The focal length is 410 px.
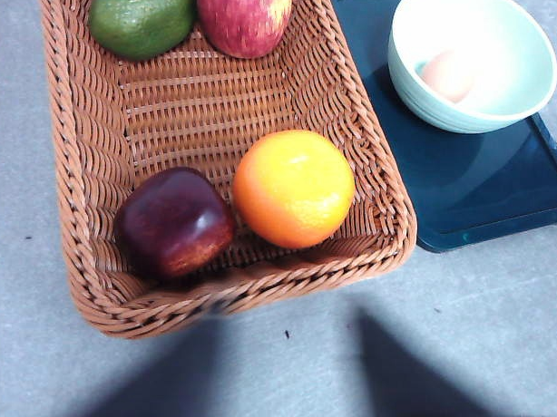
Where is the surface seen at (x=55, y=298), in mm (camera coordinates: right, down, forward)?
(-139, 56, 264)

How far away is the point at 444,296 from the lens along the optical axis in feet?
0.985

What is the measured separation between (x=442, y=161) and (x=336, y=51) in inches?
5.17

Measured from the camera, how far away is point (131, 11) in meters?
0.281

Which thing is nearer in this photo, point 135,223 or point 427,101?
point 135,223

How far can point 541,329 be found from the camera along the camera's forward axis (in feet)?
0.989

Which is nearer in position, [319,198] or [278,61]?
[319,198]

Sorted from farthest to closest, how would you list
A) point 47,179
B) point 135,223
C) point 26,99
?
point 26,99 → point 47,179 → point 135,223

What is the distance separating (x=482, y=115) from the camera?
29.1cm

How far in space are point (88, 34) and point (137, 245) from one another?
0.172 meters

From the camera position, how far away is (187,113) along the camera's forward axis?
1.041ft

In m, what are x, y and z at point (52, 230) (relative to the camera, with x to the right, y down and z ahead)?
(-0.150, 0.015, 0.280)

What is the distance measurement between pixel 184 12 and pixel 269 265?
19.5cm

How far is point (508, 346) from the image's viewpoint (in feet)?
0.960

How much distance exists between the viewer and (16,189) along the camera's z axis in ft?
0.943

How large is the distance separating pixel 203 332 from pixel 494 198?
30.9 centimetres

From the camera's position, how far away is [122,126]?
0.979ft

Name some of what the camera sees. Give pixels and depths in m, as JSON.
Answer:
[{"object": "dark red-purple fruit", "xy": [173, 221], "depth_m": 0.221}, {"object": "orange fruit", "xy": [294, 189], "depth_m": 0.239}, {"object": "wide brown woven wicker basket", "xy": [91, 170], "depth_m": 0.242}, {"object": "green fruit", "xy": [141, 19], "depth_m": 0.285}, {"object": "red-yellow apple", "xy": [245, 19], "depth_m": 0.290}]
